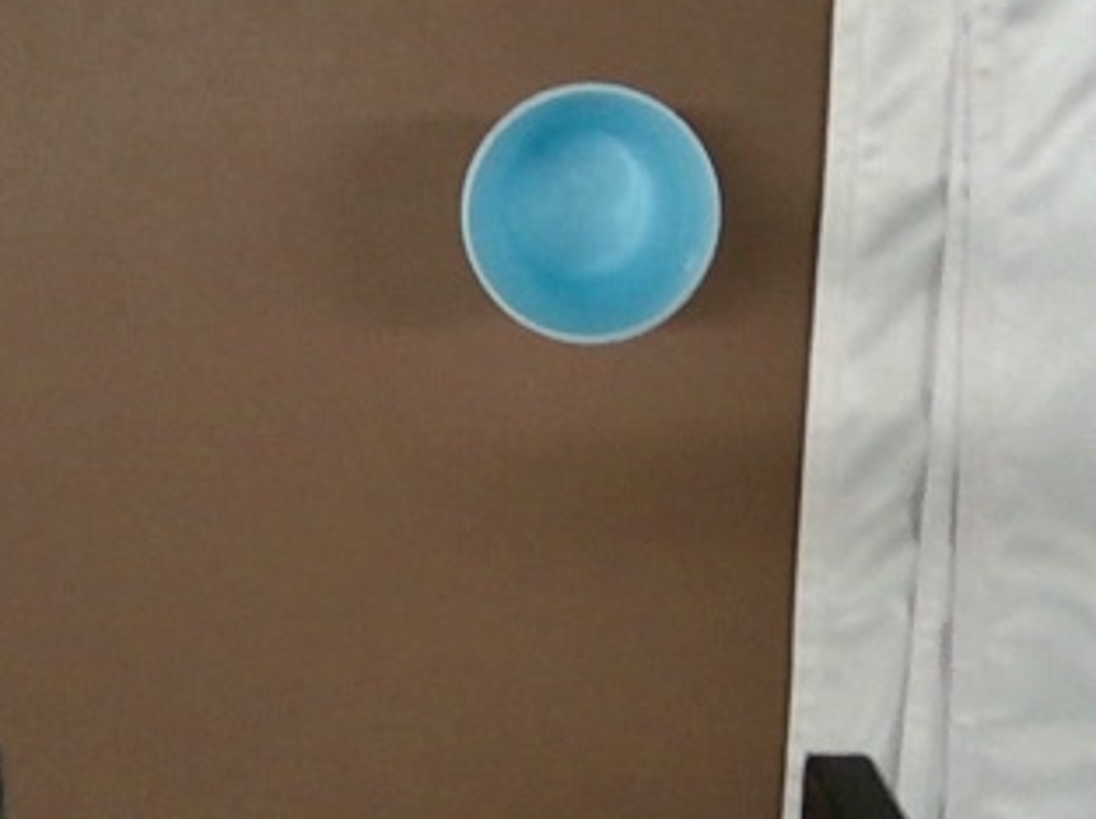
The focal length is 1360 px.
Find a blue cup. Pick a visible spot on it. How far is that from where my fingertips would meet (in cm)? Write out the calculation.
Where the fingertips would meet: pixel (405, 815), depth ≈ 16.4 cm
Blue cup: pixel (593, 197), depth ≈ 48.2 cm
Ahead = object depth - fingertip depth = 48.2 - 16.4 = 31.8 cm
Right of the fingertips ≈ 4.7 cm
Down from the fingertips ≈ -9.9 cm
Distance = sqrt(ahead^2 + right^2 + down^2) = sqrt(31.8^2 + 4.7^2 + (-9.9)^2) = 33.6 cm
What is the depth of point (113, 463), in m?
0.50
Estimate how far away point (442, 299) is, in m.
0.49
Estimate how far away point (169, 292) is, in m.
0.49
